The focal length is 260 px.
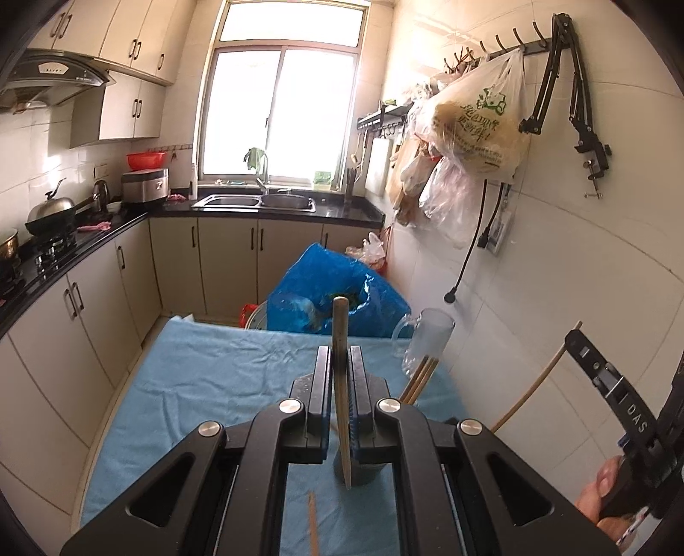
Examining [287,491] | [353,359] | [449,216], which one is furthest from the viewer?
[449,216]

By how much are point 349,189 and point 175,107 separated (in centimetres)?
154.0

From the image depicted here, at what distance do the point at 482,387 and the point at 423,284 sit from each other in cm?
48.7

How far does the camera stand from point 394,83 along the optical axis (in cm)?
129.7

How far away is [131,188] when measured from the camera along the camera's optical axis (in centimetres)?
111.6

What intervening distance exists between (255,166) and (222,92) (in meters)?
0.79

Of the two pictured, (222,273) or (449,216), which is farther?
(222,273)

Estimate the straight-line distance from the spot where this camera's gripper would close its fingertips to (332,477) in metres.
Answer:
0.34

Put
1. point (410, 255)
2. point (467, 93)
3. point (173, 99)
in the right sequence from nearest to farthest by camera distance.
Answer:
1. point (467, 93)
2. point (410, 255)
3. point (173, 99)

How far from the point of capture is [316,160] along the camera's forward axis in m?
1.85

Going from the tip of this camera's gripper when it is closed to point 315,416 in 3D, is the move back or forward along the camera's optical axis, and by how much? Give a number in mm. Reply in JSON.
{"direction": "back", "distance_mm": 59}

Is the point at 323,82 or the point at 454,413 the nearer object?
the point at 454,413

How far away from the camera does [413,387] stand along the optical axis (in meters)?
0.33

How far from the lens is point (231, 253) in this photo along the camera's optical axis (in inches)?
57.15

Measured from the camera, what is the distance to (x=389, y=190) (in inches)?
44.58

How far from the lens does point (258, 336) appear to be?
604mm

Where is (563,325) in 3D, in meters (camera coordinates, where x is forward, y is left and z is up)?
(0.366, -0.430, -0.075)

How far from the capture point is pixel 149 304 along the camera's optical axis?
4.534ft

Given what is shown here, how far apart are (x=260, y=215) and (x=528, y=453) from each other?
151.7cm

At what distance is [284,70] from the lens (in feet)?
4.77

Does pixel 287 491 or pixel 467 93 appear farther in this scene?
pixel 467 93

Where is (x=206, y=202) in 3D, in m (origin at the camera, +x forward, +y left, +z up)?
(1.460, 0.847, 0.530)

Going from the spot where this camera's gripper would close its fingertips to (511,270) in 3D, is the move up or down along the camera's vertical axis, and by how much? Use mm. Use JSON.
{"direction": "up", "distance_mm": 71}

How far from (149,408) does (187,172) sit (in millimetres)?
1871

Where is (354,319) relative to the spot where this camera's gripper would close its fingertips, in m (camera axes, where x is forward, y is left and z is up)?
(0.576, -0.039, -0.054)

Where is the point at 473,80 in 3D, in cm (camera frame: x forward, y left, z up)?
(38.7, -29.2, 45.1)

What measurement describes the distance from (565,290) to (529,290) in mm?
102
